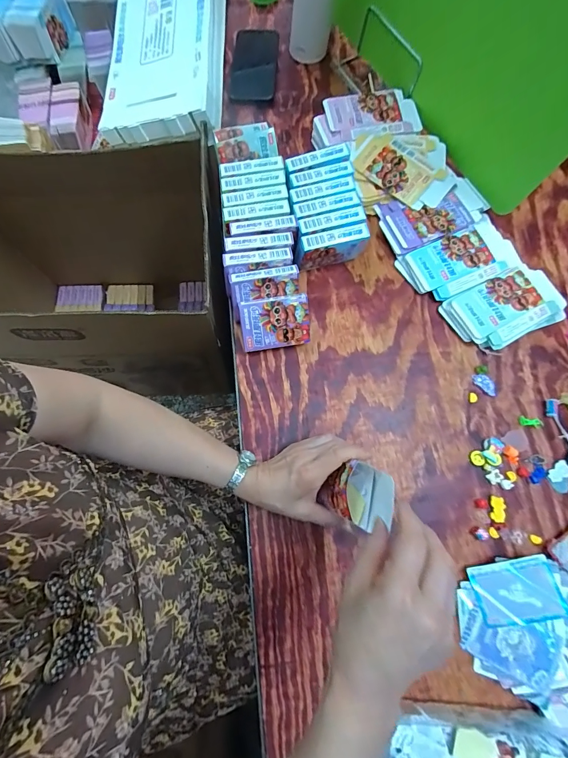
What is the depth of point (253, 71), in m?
0.619
